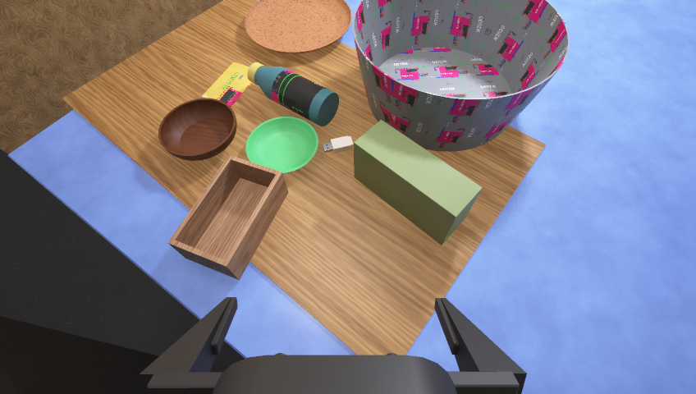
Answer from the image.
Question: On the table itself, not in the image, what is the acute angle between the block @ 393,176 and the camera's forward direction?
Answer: about 44°

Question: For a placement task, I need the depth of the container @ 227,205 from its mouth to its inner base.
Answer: about 1.5 inches

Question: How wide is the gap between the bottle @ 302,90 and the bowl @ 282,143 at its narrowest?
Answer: about 0.2 inches

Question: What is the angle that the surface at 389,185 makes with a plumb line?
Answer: about 0°

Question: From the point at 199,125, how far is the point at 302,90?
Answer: about 6.1 inches

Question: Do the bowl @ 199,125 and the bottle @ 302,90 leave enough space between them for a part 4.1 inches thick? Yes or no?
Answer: no

